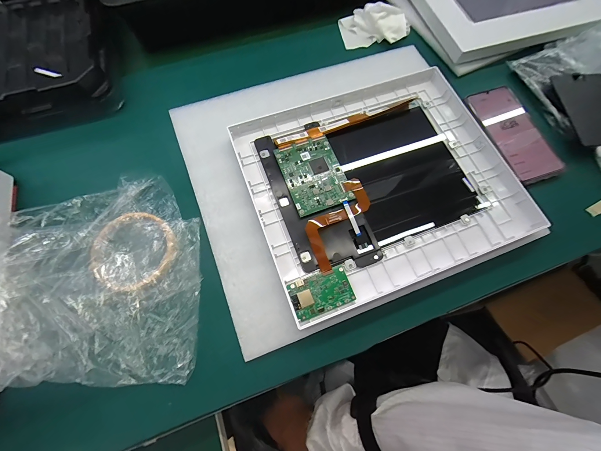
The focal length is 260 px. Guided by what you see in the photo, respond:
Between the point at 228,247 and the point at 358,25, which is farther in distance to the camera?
the point at 358,25

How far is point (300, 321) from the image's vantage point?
0.267 meters

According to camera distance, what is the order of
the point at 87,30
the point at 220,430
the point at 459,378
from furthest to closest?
the point at 459,378 → the point at 87,30 → the point at 220,430

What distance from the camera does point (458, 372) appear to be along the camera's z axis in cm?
42.1

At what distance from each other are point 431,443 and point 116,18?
0.649m

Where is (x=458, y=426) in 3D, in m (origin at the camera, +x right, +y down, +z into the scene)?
(0.147, 0.186, 0.246)

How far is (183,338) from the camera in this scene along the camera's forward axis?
0.881 ft

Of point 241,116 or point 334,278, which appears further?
point 241,116

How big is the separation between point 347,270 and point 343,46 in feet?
1.158

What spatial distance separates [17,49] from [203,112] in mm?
271

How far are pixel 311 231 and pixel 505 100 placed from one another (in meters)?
0.342

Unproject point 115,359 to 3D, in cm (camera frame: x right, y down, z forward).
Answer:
(-17.6, 12.7, 25.1)

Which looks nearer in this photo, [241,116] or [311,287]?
[311,287]

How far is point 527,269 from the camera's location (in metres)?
0.317

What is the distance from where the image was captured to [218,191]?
319 millimetres

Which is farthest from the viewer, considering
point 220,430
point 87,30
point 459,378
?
point 459,378

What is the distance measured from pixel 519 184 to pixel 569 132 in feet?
0.417

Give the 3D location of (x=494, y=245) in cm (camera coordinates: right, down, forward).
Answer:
(21.6, 2.2, 29.5)

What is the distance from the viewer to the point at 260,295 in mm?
282

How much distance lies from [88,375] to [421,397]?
0.345 meters

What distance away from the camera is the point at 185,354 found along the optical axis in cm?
26.4

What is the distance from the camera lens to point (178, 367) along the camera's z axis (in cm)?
26.0

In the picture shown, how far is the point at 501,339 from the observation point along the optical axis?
73.2cm
